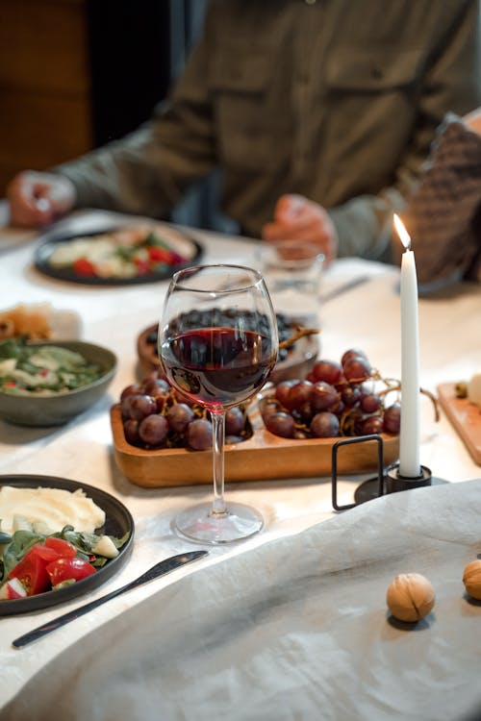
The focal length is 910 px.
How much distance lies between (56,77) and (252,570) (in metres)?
3.41

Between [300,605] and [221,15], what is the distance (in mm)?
2217

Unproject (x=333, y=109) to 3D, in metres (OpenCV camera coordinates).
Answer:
(0.25, -0.69, 2.48)

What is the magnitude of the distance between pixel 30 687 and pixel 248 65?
7.17 feet

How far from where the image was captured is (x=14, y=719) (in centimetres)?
65

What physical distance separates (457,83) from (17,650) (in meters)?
1.91

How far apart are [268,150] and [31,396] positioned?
1662 mm

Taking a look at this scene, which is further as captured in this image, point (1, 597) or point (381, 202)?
point (381, 202)

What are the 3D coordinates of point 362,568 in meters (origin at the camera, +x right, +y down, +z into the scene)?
(0.11, 0.18, 0.80)

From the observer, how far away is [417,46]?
2334 mm

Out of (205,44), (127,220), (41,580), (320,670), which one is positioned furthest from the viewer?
(205,44)

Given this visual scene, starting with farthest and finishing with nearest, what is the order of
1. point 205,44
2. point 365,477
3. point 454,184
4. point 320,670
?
point 205,44, point 454,184, point 365,477, point 320,670

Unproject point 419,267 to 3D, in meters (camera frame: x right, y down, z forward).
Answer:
(0.33, -0.17, 1.69)

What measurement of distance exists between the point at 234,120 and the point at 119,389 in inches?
59.5

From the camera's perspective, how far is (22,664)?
0.74m

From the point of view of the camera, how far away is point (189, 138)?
271cm

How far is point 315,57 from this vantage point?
245 cm

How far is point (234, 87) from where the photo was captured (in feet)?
8.52

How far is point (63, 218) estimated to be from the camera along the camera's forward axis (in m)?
2.21

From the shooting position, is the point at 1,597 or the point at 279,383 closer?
the point at 1,597

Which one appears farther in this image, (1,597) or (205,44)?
(205,44)

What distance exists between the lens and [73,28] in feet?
12.0

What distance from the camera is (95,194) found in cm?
239
